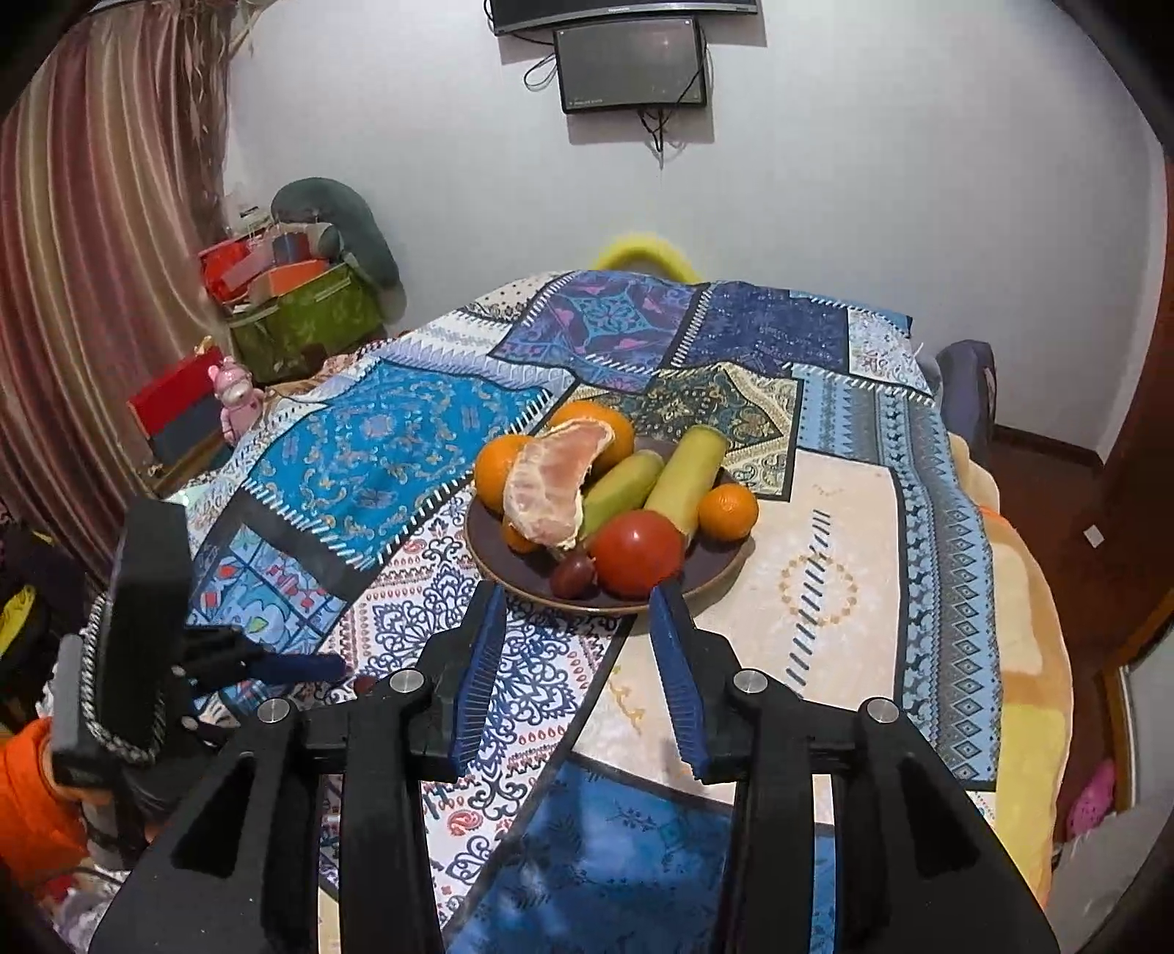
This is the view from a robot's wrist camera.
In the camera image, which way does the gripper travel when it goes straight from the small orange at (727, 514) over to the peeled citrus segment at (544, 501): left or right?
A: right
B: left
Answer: B
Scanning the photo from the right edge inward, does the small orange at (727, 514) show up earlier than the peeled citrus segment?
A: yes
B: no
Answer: A
